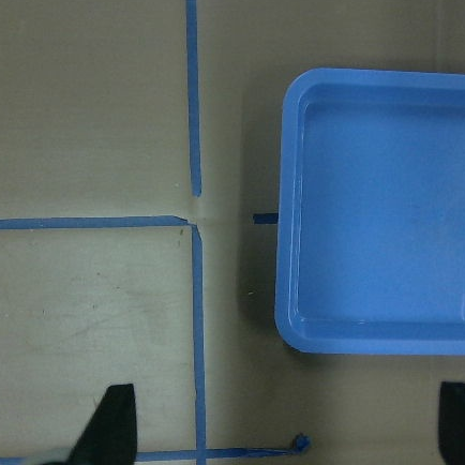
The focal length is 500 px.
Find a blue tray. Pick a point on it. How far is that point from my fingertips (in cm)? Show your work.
Where the fingertips would meet: pixel (289, 388), depth ≈ 16.0 cm
Blue tray: pixel (435, 191), depth ≈ 49.6 cm
Forward = object depth − fingertip depth = 49.6 − 16.0 = 33.6 cm
Right of the fingertips ≈ 17.1 cm
Down from the fingertips ≈ -7.6 cm
Straight-line distance = √(forward² + right² + down²) = √(33.6² + 17.1² + (-7.6)²) = 38.5 cm
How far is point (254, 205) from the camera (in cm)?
48.9
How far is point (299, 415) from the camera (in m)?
0.508
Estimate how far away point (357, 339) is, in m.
0.474
